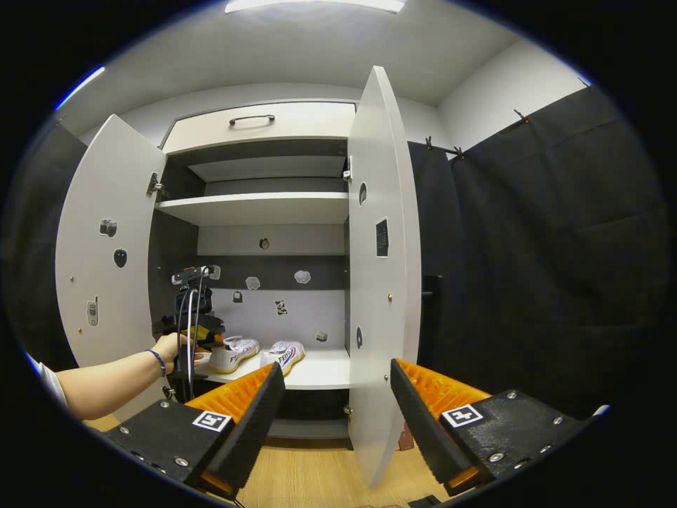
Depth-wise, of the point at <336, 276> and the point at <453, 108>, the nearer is the point at <336, 276>.
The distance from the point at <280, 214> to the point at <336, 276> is 0.288 meters.
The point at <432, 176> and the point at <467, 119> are 1.149 meters apart.
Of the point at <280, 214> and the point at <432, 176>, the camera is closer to the point at <280, 214>.
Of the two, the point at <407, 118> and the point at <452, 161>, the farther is the point at <407, 118>.
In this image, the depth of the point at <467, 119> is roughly 1.340 meters.
